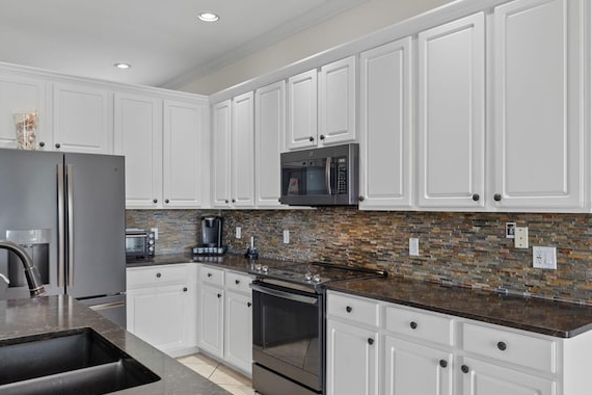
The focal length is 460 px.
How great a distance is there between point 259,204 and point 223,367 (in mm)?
1427

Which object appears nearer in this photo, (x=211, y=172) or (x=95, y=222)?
(x=95, y=222)

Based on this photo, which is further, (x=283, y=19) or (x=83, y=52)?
(x=83, y=52)

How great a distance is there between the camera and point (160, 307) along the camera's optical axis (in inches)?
157

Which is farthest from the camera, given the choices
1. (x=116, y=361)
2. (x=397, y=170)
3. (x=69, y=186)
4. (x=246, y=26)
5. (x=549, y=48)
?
(x=246, y=26)

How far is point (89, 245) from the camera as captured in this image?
11.3 ft

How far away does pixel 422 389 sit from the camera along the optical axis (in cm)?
226

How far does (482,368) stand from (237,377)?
2194mm

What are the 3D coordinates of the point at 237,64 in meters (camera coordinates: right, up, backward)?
(-0.60, 1.35, -4.68)

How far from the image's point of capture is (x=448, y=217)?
111 inches

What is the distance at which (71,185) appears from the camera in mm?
3371

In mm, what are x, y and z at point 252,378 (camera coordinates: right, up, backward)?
(-319, -1338, -3355)

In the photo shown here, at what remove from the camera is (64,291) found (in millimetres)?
3301

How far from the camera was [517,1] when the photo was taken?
2.24m

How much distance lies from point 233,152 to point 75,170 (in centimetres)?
138

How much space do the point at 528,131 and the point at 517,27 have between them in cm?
51

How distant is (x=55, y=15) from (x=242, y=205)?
7.14ft

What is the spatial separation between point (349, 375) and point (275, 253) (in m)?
1.71

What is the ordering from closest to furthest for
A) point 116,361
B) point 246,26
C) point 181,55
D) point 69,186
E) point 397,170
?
1. point 116,361
2. point 397,170
3. point 69,186
4. point 246,26
5. point 181,55

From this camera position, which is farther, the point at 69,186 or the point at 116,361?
the point at 69,186

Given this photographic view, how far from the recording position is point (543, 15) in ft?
7.02

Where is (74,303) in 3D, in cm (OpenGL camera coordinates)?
(-106, -51, -217)

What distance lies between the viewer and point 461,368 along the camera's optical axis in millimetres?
2086
